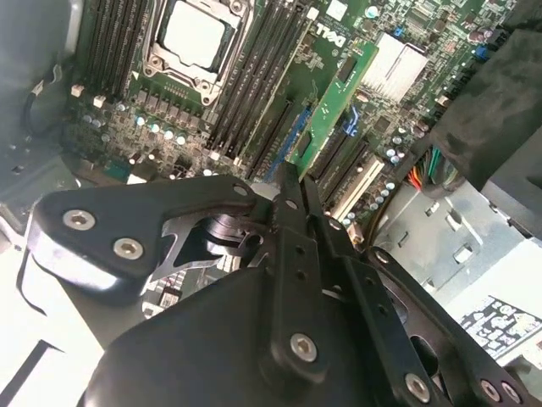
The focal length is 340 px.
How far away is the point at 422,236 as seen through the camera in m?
0.28

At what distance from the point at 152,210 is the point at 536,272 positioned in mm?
233

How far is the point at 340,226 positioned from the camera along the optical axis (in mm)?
134

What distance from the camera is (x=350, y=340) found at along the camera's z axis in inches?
3.22

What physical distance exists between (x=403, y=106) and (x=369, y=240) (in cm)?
13.5

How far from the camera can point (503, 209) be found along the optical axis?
20.2 cm

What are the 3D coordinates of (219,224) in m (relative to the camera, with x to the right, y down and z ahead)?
(-0.017, 0.008, 0.112)

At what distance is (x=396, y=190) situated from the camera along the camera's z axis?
1.136 ft

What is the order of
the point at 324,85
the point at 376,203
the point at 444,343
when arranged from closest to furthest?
1. the point at 444,343
2. the point at 324,85
3. the point at 376,203

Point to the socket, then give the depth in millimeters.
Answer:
[195,38], 276 millimeters

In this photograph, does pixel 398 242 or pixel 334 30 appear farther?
pixel 398 242

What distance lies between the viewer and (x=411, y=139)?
0.32m

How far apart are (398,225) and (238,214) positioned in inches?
9.73

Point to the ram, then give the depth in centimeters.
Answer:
(334,105), 15.8 centimeters

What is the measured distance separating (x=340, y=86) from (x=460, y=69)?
18.8cm

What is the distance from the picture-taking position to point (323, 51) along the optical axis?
0.926ft

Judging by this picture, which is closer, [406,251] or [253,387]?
[253,387]

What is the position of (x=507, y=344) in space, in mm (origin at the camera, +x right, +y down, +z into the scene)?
(171, 103, 238)

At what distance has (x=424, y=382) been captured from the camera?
0.07 metres
